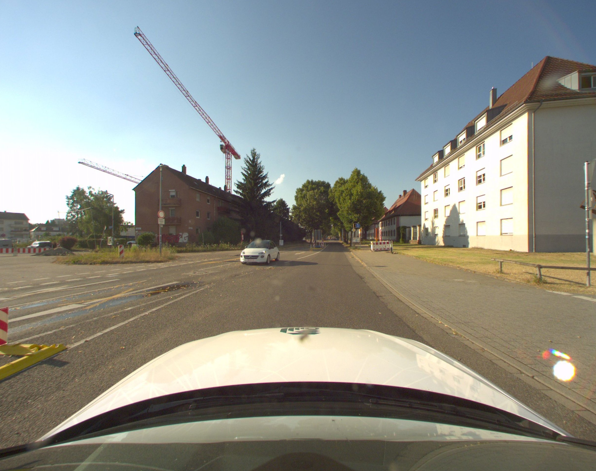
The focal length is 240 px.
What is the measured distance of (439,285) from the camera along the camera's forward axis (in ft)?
25.4

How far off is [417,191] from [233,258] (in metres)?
57.8

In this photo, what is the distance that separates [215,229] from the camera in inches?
1563

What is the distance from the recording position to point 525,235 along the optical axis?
63.3 ft

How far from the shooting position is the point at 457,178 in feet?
98.0

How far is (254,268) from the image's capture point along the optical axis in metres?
12.2

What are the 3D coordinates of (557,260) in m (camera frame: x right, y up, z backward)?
(14.87, -1.42, -13.77)

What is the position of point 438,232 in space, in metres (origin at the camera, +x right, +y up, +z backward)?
(20.95, 0.49, -35.66)

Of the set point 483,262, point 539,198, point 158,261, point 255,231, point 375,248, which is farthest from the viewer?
point 255,231

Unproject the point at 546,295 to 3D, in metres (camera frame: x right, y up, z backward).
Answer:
(6.46, -1.54, -6.25)

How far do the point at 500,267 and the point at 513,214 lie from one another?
45.6ft

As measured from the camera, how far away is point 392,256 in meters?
19.3

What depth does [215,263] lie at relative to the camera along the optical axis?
15.4 meters

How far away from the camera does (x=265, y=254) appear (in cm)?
1403

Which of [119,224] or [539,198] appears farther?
[119,224]

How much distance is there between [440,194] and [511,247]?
15.9 metres

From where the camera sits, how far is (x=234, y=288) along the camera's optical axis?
7206 millimetres

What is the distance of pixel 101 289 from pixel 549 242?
28.1 meters

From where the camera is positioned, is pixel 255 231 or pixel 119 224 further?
pixel 119 224

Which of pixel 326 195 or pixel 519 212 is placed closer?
pixel 519 212

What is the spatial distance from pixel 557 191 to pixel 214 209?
4387 cm

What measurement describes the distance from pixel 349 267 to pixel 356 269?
55cm

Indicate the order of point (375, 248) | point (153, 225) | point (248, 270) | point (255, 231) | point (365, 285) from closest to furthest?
1. point (365, 285)
2. point (248, 270)
3. point (375, 248)
4. point (153, 225)
5. point (255, 231)
